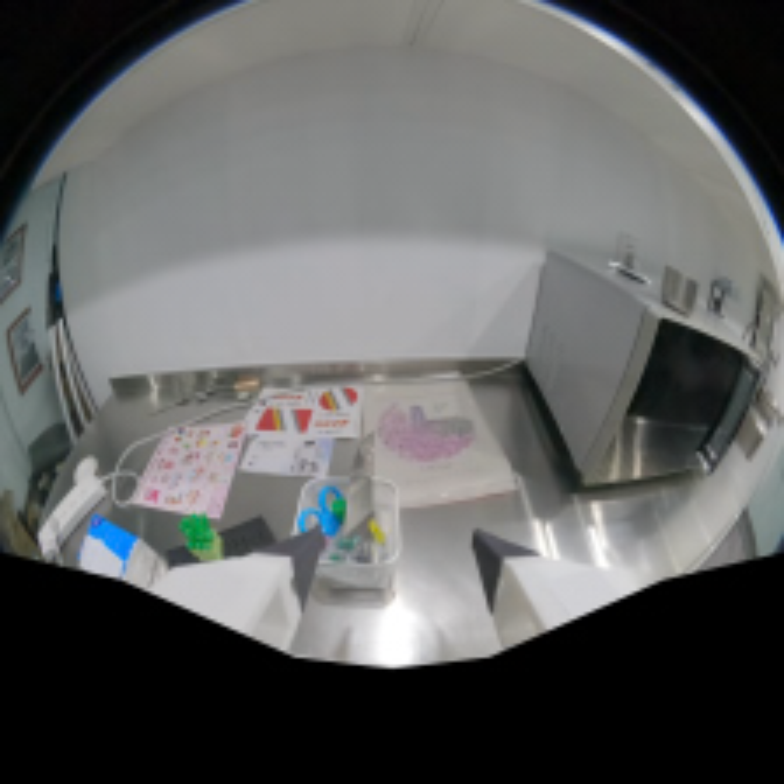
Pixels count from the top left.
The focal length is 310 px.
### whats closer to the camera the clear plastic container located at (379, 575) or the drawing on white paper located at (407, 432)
The clear plastic container

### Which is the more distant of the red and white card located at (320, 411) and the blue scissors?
The red and white card

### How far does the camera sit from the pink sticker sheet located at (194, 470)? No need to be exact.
431 mm

